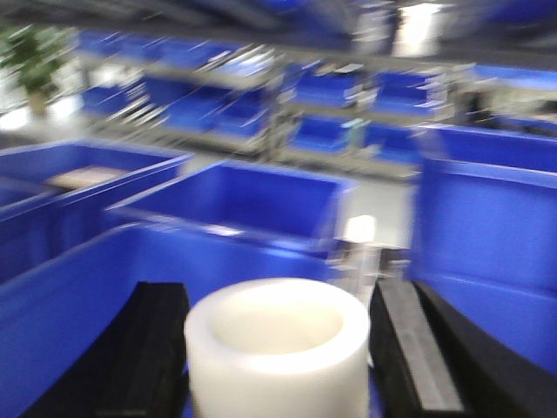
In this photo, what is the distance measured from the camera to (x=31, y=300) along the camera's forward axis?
48.0cm

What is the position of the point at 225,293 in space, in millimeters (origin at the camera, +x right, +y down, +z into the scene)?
(-14, 26, 113)

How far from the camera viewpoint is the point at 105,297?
60.1cm

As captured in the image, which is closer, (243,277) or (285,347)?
(285,347)

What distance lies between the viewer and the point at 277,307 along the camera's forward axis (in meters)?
0.11

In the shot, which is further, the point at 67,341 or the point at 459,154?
the point at 459,154

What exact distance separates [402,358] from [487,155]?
90.9cm

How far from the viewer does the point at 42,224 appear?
70.6cm

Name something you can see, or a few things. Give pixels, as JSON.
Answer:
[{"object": "white cylinder", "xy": [278, 349]}]

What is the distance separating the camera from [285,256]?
2.016 ft

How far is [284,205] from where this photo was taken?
3.432ft

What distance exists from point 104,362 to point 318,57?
573 millimetres

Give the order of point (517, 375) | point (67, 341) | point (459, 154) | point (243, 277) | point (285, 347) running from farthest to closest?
1. point (459, 154)
2. point (243, 277)
3. point (67, 341)
4. point (285, 347)
5. point (517, 375)

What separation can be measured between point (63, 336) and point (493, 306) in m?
0.55

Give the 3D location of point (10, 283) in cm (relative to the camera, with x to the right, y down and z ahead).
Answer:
(-28.4, 9.2, 45.8)

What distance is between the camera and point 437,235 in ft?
1.99

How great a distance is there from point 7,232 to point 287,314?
0.66 metres

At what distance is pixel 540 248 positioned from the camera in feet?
1.85
